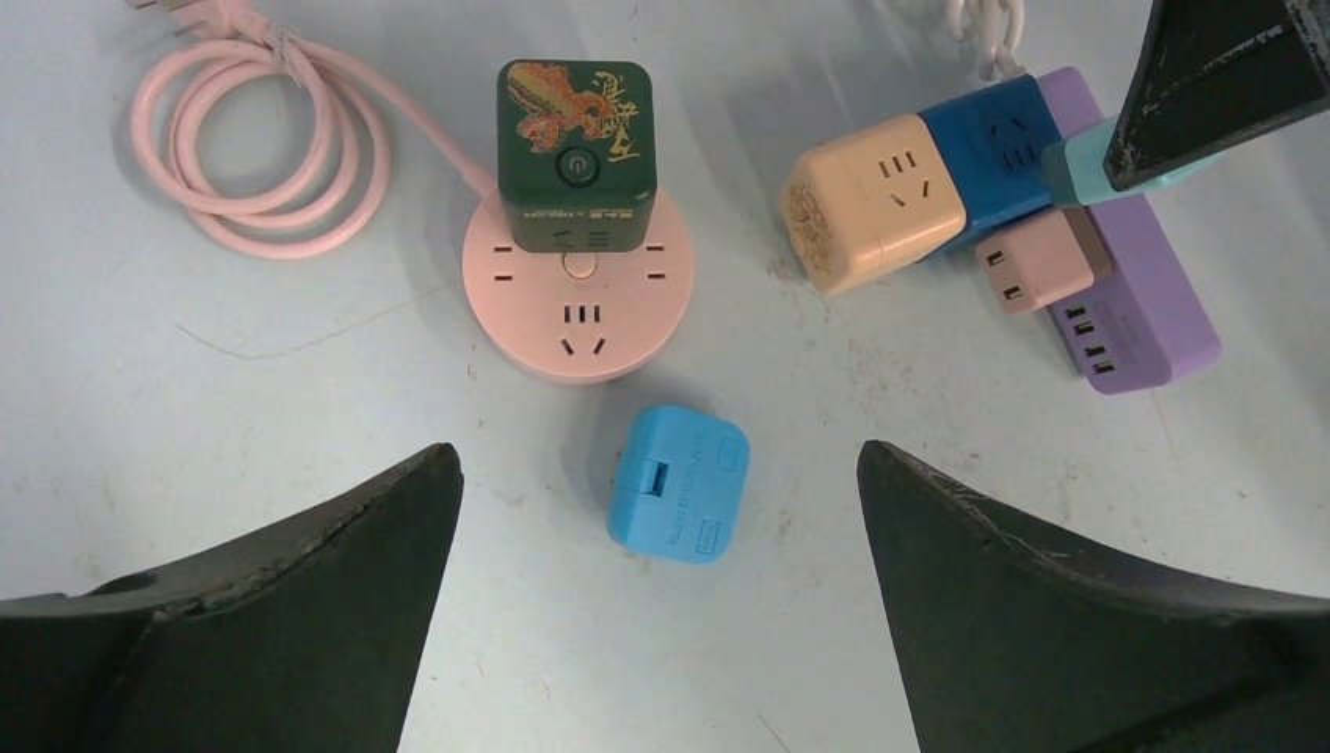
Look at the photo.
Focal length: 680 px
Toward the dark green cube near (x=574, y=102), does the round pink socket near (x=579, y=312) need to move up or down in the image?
up
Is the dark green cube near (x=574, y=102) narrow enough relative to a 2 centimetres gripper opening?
No.
